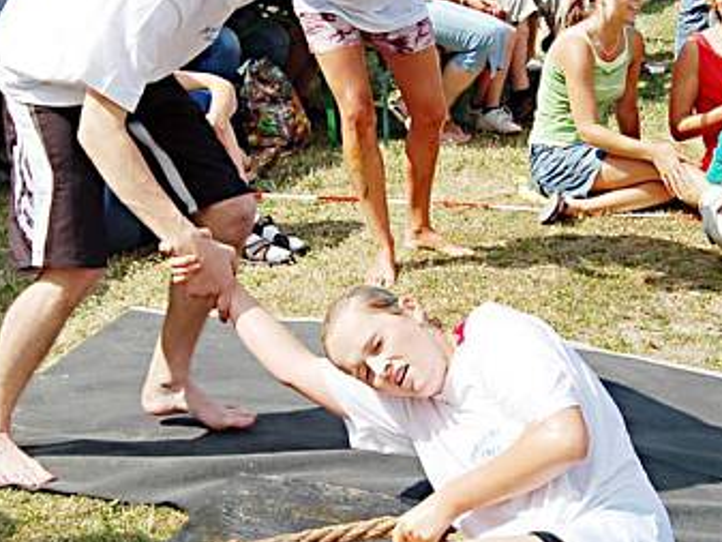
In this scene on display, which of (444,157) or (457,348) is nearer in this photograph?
(457,348)

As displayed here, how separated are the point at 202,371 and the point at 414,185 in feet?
4.70

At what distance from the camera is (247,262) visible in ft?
16.7

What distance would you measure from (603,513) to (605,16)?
11.1ft

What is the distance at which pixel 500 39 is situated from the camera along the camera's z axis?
6787 millimetres

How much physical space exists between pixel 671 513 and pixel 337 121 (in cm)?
428

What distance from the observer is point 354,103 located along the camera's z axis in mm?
4687

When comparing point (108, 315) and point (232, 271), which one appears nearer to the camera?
point (232, 271)

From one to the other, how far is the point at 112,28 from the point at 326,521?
113 cm

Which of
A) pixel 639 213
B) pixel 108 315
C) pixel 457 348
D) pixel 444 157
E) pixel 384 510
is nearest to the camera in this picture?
pixel 457 348

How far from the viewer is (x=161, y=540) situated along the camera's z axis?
3.06 metres

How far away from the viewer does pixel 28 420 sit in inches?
142

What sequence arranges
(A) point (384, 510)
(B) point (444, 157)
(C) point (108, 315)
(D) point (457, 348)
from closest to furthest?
(D) point (457, 348), (A) point (384, 510), (C) point (108, 315), (B) point (444, 157)

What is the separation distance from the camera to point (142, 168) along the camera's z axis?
292cm

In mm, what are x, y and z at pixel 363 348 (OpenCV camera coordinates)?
(3, 134, 2418)

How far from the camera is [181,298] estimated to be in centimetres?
345

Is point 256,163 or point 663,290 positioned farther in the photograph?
point 256,163

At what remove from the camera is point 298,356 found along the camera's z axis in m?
2.77

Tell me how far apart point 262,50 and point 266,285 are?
97.9 inches

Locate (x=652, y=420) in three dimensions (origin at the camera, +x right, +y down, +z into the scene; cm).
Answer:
(74, 38, 358)

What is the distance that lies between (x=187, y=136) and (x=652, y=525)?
1.54m

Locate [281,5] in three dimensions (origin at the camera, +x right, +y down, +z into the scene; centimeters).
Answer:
(-41, -137, 710)

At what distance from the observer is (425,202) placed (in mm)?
5137
